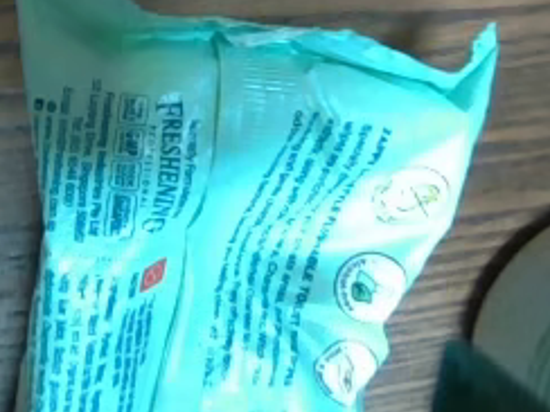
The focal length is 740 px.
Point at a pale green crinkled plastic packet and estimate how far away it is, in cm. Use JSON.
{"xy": [251, 145], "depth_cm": 11.4}
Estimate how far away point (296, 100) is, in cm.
11.2
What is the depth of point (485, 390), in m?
0.077
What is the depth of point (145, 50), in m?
0.111
